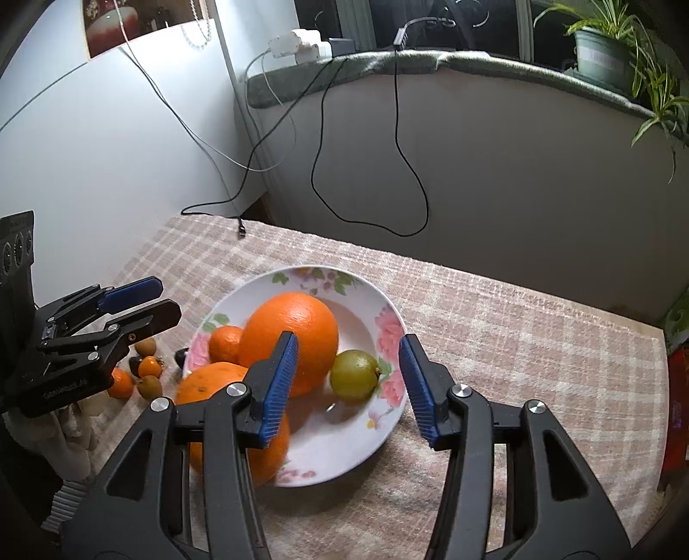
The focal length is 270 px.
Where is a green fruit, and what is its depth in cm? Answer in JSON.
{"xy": [355, 375], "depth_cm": 15.9}
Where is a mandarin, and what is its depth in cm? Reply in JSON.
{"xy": [225, 343], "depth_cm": 17.5}
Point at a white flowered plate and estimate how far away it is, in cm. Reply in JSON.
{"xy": [390, 312], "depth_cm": 19.0}
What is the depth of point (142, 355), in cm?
22.1
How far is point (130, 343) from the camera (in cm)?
11.4
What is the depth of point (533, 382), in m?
0.16
